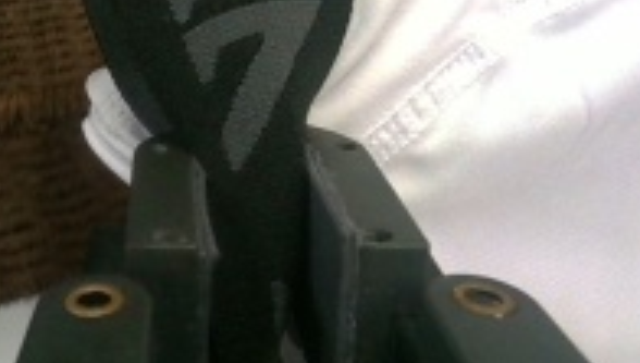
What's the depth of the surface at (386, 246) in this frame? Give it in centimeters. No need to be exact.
Roughly 8 cm.

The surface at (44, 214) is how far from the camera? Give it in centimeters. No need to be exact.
Roughly 26 cm.

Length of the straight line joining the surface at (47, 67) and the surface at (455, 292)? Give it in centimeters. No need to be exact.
Roughly 35 cm.

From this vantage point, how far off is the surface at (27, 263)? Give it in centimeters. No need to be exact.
Roughly 28 cm.

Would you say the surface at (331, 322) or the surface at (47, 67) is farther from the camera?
The surface at (47, 67).

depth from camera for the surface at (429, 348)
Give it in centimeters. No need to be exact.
Roughly 7 cm.

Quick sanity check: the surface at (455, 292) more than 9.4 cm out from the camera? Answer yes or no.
No.

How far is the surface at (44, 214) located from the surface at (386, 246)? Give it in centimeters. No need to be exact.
Roughly 21 cm.

